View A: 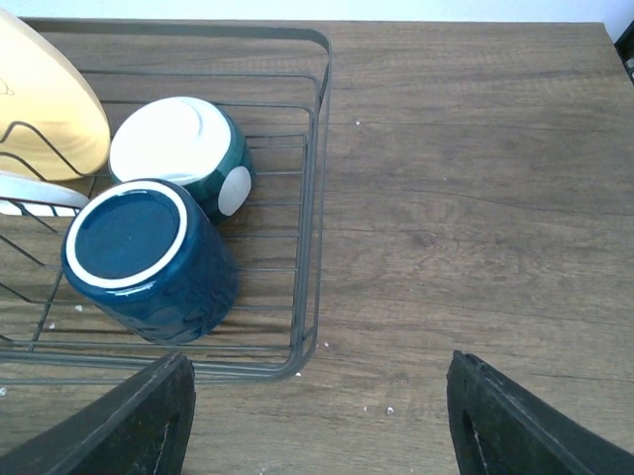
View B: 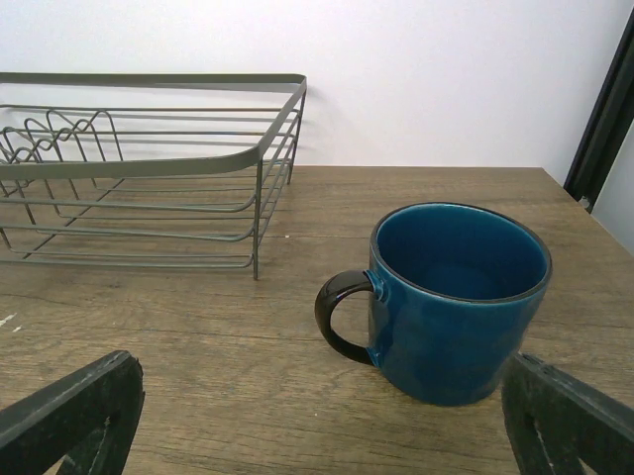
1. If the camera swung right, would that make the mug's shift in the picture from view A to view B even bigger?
no
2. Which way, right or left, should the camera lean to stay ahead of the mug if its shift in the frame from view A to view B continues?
right
